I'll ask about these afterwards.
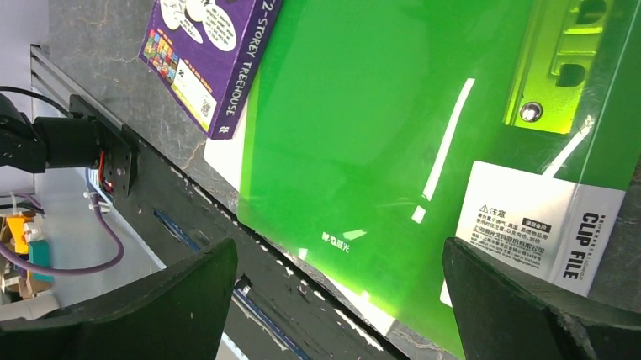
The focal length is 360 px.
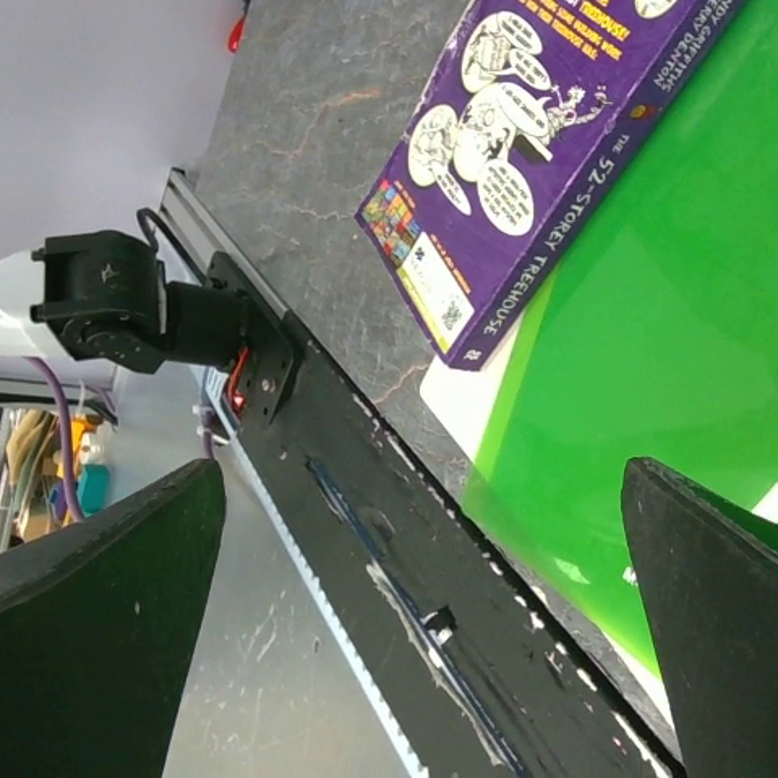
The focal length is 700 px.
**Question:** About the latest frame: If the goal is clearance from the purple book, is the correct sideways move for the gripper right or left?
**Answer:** left

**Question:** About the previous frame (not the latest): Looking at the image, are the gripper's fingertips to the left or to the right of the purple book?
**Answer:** right

